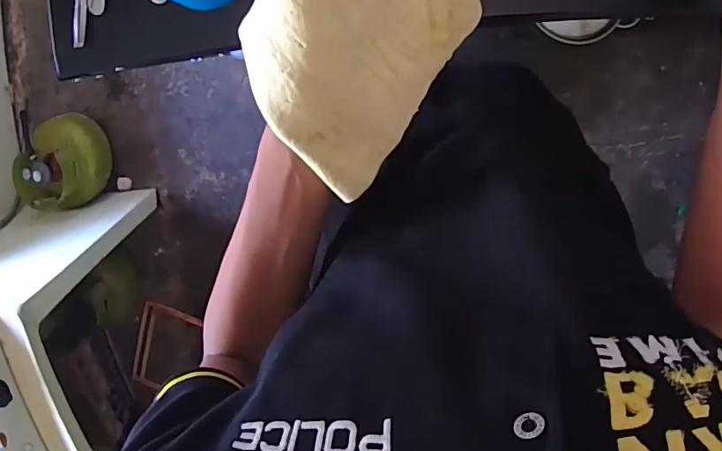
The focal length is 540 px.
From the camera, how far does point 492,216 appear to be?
1.157 feet

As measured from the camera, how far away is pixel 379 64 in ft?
1.19

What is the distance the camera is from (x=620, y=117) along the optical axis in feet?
4.92

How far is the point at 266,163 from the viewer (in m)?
0.39

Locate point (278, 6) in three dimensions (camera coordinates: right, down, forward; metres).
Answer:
(-0.056, -0.136, 0.322)

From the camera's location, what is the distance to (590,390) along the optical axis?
20.9 cm

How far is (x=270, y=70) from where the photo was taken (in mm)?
336

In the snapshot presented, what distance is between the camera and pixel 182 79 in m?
1.49

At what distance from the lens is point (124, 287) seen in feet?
5.25

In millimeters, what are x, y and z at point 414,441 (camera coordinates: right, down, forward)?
(19, 92, 218)

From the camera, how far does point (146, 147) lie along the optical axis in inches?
60.07
